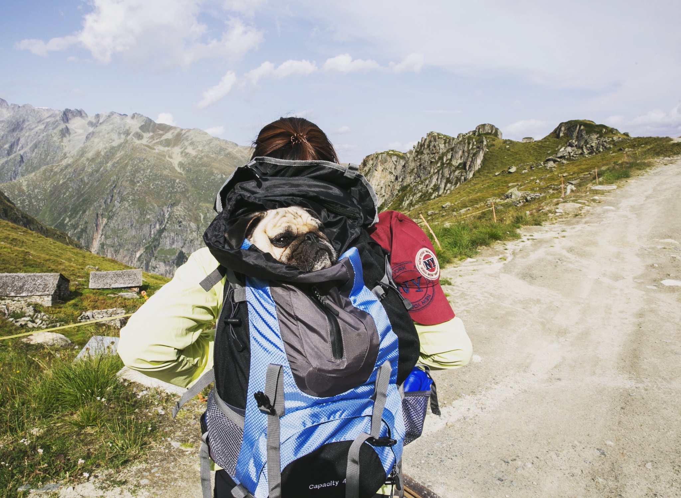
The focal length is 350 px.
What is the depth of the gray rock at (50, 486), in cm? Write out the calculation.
Opposite edges: (37, 489), (59, 488)
True size: about 19.5 cm
Size in the image = sqrt((59 - 37)^2 + (489 - 488)^2) = 22 px
Distance from the camera = focal length * true size / size in the image = 350 * 19.5 / 22 = 310.2 cm
